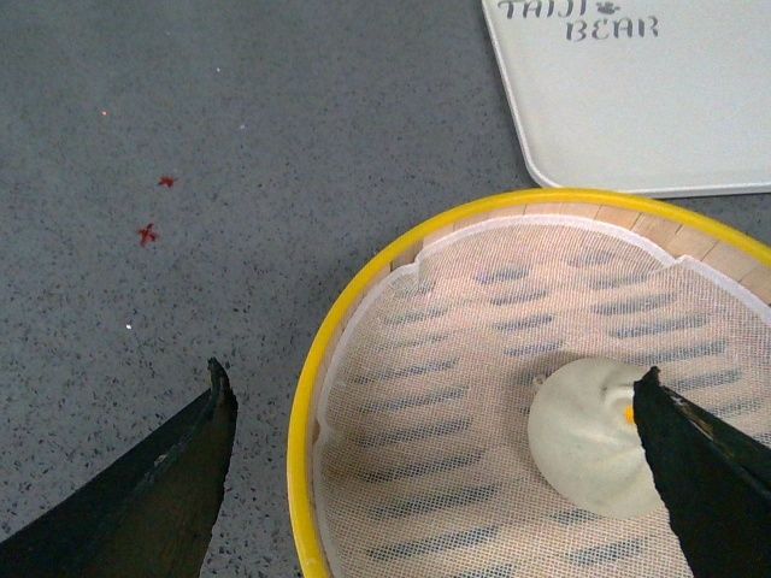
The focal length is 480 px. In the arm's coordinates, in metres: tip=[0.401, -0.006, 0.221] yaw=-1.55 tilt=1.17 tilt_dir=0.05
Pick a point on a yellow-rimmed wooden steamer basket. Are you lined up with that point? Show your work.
Yellow-rimmed wooden steamer basket: at (413, 476)
Where the gripper would land if lowered straight down: (415, 512)
Offset right in the image ~ -0.001 m
Offset up in the image ~ 0.013 m
Image right, in the arm's axes = (cos(yaw), sin(yaw)) = (cos(-1.55), sin(-1.55)) = (0.021, -1.000)
Image up, in the arm's axes = (-sin(yaw), cos(yaw)) = (1.000, 0.021)
Move = offset right * image right + offset up * image up = -0.001 * (0.021, -1.000) + 0.013 * (1.000, 0.021) = (0.013, 0.001) m
Target = tip + move = (0.401, -0.006) + (0.013, 0.001) = (0.414, -0.005) m
Length of the move = sqrt(0.013**2 + 0.001**2) = 0.013 m
Lined up (within 0.02 m)? 0.013 < 0.02, so yes
